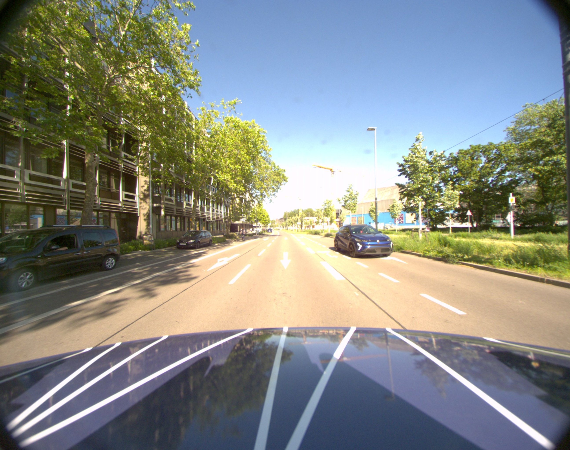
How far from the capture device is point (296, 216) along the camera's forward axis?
6848 cm

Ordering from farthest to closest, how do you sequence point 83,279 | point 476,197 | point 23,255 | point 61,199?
1. point 476,197
2. point 61,199
3. point 83,279
4. point 23,255

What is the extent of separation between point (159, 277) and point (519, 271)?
11363 millimetres

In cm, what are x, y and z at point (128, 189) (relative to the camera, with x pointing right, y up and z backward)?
(-1735, 421, -2205)

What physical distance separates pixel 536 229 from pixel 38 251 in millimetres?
48733

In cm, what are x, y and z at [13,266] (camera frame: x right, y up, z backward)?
(-729, -105, -535)

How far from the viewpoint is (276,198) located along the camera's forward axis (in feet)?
101

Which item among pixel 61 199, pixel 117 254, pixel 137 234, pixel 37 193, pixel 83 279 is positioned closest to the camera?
pixel 83 279

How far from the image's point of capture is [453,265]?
281 inches

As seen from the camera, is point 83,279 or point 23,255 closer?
point 23,255

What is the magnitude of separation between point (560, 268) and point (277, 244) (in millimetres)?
16935

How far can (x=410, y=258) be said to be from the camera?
9.38 meters

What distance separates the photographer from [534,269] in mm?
5547

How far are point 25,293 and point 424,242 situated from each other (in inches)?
615

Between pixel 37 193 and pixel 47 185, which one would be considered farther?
pixel 47 185

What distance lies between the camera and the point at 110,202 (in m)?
18.6

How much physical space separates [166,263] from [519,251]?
48.7ft

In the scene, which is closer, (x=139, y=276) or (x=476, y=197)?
(x=139, y=276)

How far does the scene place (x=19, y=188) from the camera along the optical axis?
1220cm

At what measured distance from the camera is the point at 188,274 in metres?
7.69

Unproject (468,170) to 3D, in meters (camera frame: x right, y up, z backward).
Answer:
(32.67, 10.15, -35.75)

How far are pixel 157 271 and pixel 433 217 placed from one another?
47105mm

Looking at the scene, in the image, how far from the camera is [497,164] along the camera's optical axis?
3548cm
